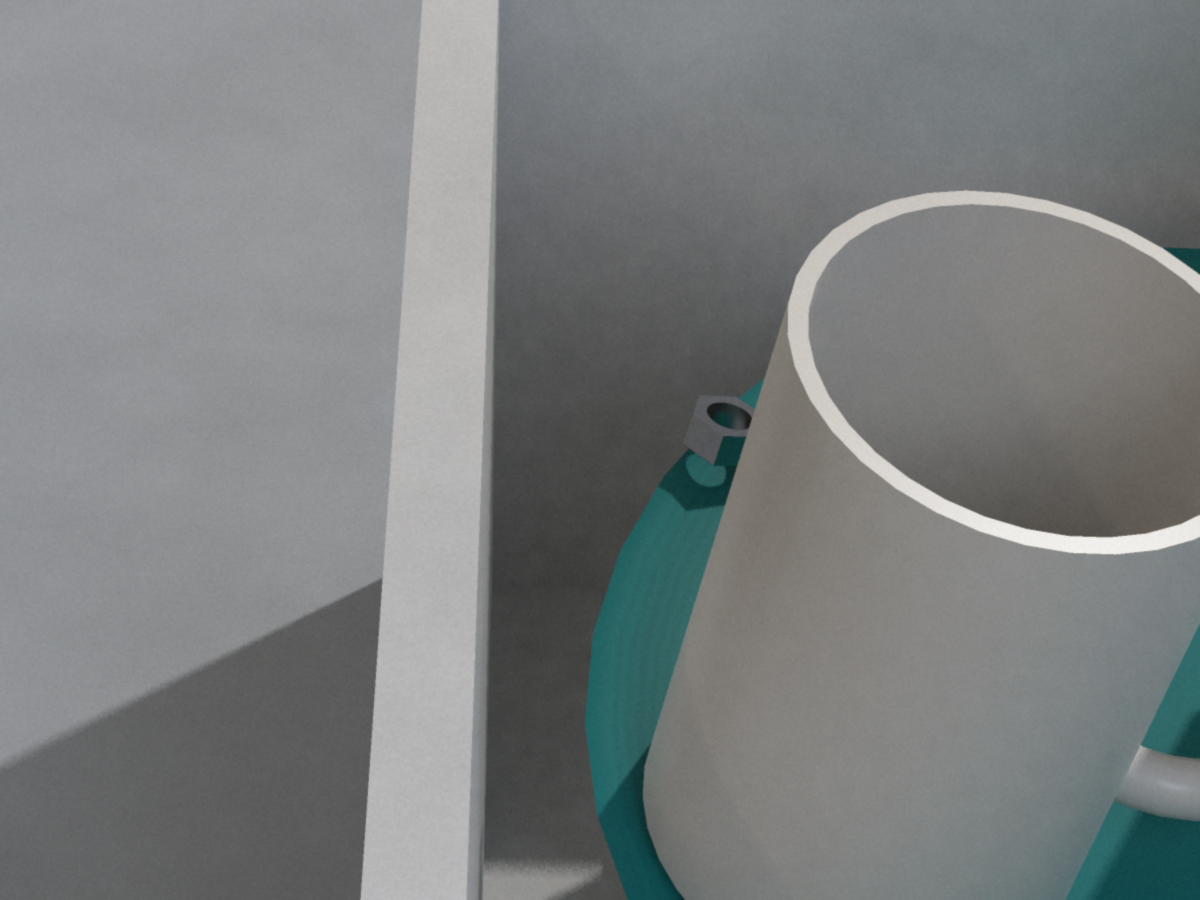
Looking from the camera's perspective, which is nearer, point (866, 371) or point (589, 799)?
point (866, 371)

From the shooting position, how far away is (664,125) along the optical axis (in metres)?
0.616

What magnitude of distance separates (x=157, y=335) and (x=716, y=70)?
206mm

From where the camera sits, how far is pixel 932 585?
43.7 cm

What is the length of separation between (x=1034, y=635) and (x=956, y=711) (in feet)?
0.063

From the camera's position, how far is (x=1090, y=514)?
507 millimetres

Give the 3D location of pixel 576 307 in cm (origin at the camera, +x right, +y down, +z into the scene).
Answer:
(-0.5, -2.9, 64.5)

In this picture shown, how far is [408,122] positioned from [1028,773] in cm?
40.9

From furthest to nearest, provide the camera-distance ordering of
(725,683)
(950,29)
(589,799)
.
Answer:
1. (589,799)
2. (950,29)
3. (725,683)

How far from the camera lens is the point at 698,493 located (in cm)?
57.4

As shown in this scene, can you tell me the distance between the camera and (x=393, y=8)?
0.875 meters

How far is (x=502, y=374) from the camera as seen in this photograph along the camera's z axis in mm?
656

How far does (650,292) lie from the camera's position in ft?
2.107

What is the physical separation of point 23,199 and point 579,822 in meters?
0.255

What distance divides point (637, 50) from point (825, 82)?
3.7 cm

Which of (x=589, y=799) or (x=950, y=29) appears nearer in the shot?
(x=950, y=29)

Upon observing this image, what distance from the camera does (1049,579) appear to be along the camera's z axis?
1.415 feet

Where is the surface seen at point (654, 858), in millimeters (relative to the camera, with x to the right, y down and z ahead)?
(9, 67, 517)

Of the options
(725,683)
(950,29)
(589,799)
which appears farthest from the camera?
(589,799)

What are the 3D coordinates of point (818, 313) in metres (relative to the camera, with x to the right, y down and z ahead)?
(0.032, -0.020, 0.470)

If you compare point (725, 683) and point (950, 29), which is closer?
point (725, 683)

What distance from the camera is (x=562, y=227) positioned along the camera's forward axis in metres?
0.632

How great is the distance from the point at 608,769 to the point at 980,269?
0.108m
